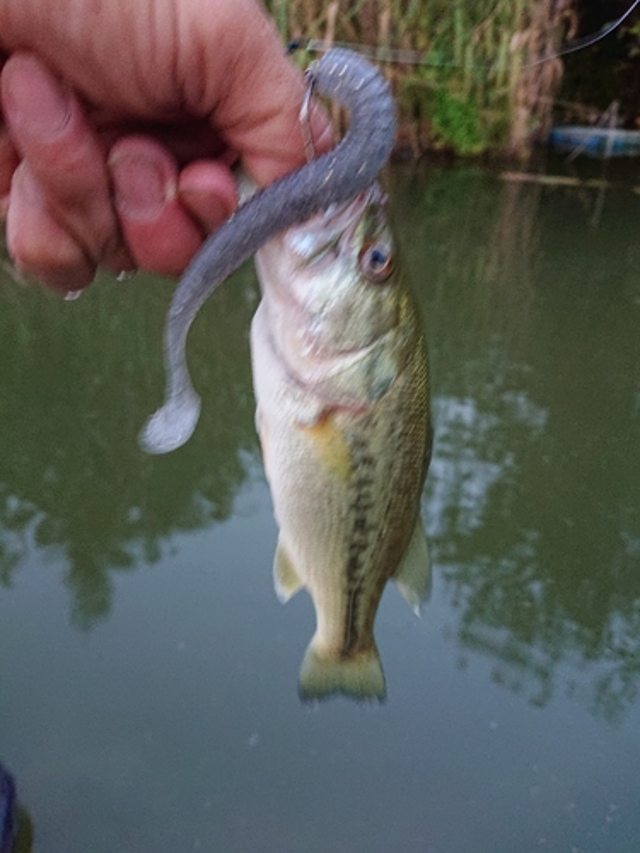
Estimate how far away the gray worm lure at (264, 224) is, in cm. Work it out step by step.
Endpoints: (376, 66), (145, 447)
Real size ≈ 10.2 cm
Apparent size = √((376 − 145)² + (447 − 66)²) = 446 px
Focal length ≈ 740 px
Distance from the camera = focal length × real size / apparent size = 740 × 10.2 / 446 = 16.9 cm
